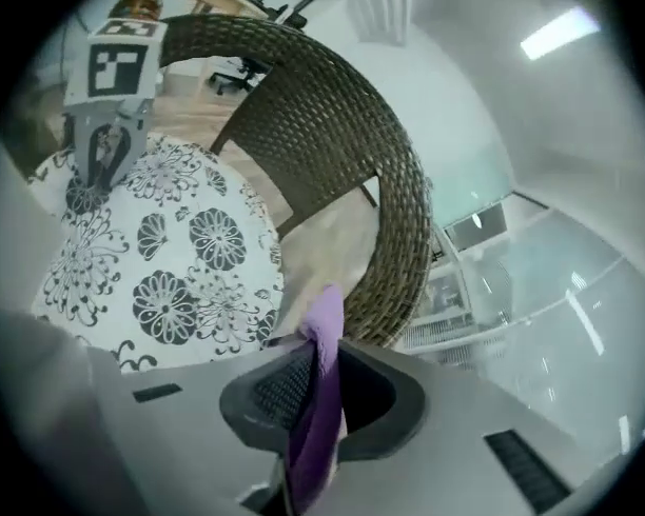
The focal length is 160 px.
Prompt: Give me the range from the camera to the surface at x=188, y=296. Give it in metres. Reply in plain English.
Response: Depth: 0.148m.

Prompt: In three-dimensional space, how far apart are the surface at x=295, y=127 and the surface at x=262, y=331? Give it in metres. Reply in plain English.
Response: Best guess: 0.323m.

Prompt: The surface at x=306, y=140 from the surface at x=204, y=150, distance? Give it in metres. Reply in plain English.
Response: Roughly 0.195m in a straight line.

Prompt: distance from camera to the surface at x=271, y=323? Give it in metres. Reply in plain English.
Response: It's roughly 0.195m from the lens.

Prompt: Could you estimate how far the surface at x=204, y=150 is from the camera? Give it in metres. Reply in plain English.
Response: 0.232m or so.

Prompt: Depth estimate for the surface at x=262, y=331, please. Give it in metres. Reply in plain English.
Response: It's about 0.183m away.

